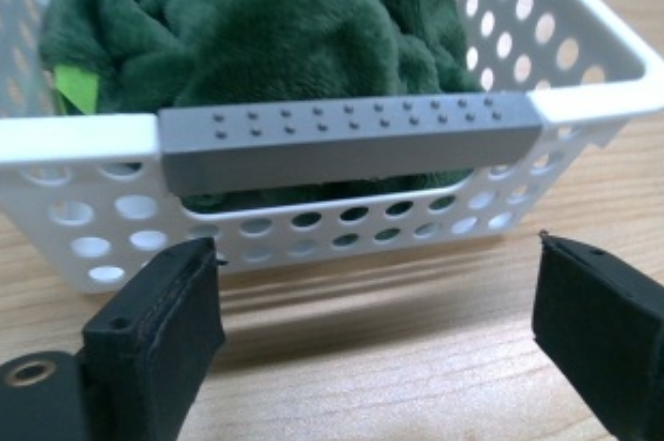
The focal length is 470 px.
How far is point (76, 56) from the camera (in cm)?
15.1
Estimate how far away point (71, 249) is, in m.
0.12
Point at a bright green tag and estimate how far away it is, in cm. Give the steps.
Position in the image: (78, 84)
Edge pixels: (76, 67), (76, 105)
Apparent span = 105 - 67 = 38 px
Actual span ≈ 1.3 cm
Distance = focal length × actual span / apparent span = 470 × 1.3 / 38 = 16.1 cm
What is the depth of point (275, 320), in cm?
14.7
